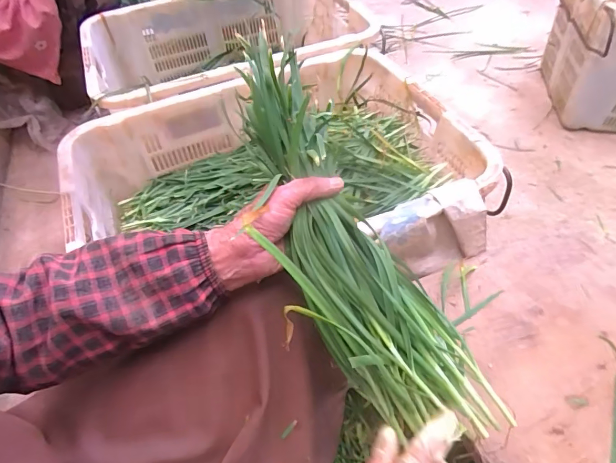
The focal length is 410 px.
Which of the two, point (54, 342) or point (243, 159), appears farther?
point (243, 159)

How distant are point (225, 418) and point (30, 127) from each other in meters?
1.260

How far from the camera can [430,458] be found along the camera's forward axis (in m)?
0.279

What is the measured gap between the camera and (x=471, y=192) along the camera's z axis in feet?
2.003

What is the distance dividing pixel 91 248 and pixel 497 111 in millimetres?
1298

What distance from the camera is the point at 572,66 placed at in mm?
1207

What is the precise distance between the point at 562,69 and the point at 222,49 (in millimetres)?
1058

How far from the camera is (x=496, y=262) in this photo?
64.3cm

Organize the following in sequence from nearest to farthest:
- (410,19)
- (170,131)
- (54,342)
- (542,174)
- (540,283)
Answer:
(54,342), (540,283), (170,131), (542,174), (410,19)

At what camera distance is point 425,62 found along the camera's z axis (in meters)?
1.530

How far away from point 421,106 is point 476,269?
352 mm

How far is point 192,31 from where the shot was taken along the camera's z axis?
1.171 meters

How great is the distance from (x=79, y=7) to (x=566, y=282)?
127.7cm

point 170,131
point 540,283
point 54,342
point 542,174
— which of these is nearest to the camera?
point 54,342

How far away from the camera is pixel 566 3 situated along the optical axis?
1.201 metres

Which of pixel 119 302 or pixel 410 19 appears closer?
pixel 119 302

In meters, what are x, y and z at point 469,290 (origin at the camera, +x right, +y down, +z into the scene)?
(0.243, 0.089, 0.611)

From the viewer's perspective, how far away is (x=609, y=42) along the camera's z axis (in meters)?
1.002

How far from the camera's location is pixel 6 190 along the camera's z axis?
1.115m

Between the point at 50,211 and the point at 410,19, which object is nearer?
the point at 50,211

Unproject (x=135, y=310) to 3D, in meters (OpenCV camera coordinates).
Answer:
(-0.157, 0.072, 0.370)

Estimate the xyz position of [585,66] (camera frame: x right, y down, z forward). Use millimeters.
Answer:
(755, -450, 1105)

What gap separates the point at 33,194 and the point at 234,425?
1.027m
